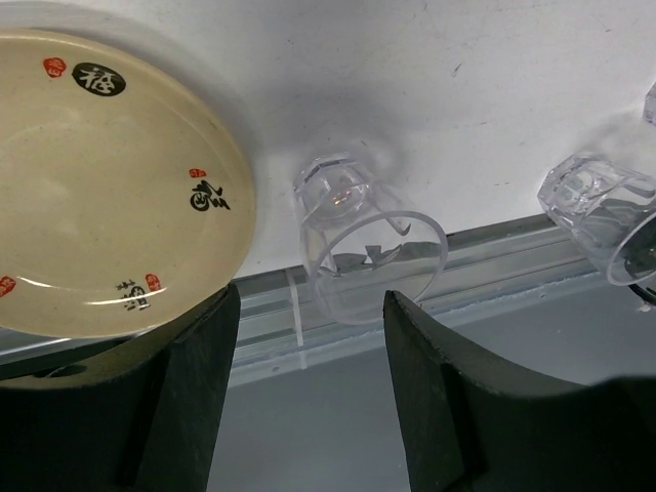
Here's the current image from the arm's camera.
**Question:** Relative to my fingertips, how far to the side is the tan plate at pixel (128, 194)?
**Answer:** 88mm left to line up with the tan plate.

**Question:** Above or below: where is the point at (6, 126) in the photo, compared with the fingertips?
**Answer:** In the photo, the point at (6, 126) is above the fingertips.

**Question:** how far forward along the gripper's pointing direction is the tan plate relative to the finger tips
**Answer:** I'd say 56mm.

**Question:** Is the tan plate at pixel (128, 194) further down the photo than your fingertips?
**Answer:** No.

